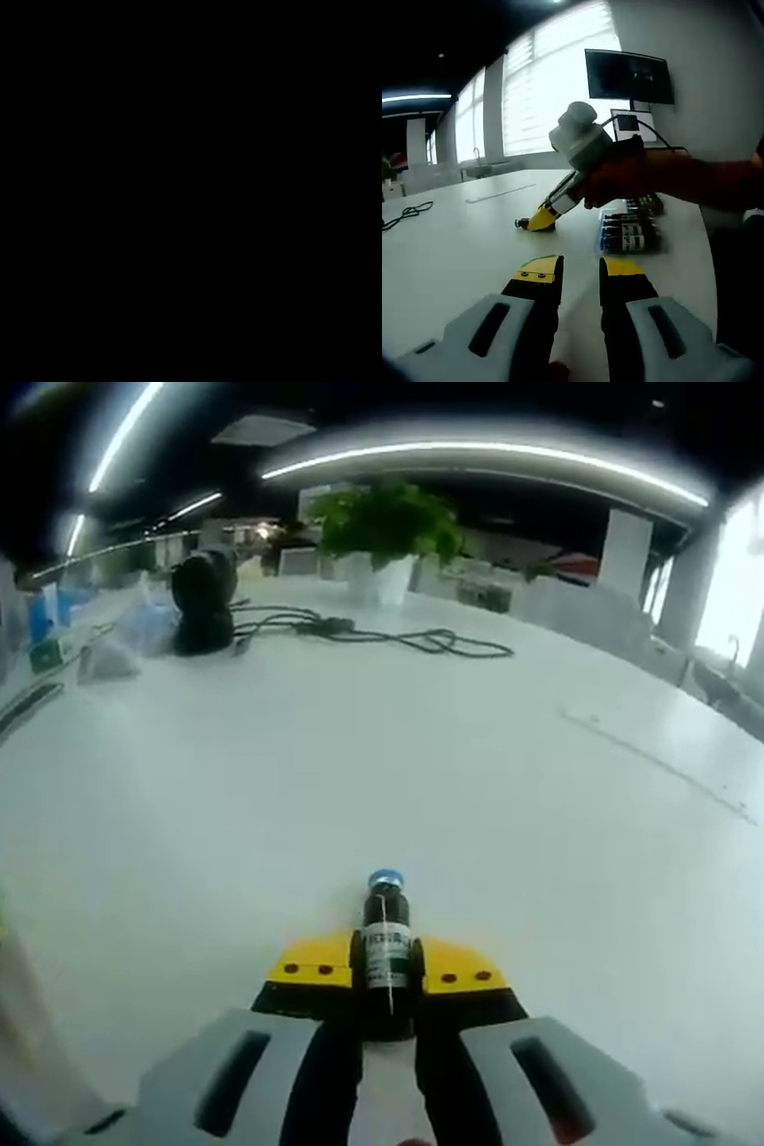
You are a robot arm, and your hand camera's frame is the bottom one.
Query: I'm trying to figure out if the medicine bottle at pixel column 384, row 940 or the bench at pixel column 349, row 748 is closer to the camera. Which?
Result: medicine bottle
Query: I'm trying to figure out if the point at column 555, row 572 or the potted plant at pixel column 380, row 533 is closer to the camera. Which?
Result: potted plant at pixel column 380, row 533
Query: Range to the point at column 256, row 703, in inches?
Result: 10.9
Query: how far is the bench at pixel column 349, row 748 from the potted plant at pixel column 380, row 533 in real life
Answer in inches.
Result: 22.1
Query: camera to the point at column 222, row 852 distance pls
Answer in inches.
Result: 5.9
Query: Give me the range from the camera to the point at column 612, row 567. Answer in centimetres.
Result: 308.9
